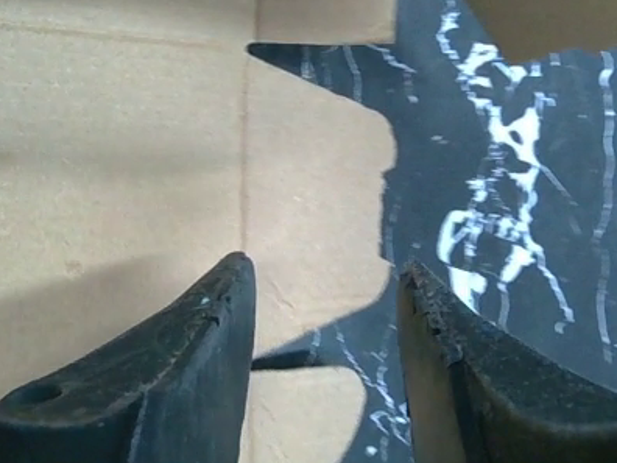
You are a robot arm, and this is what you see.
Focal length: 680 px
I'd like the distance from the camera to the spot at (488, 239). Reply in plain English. Looks like 0.259 m.
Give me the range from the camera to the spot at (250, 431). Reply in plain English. Depth: 0.207 m.
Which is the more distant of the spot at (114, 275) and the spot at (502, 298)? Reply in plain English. The spot at (502, 298) is further away.
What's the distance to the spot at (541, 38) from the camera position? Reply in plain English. 0.201 m.
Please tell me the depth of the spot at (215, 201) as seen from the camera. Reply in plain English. That's 0.192 m.
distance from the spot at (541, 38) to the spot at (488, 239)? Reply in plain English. My estimate is 0.085 m.
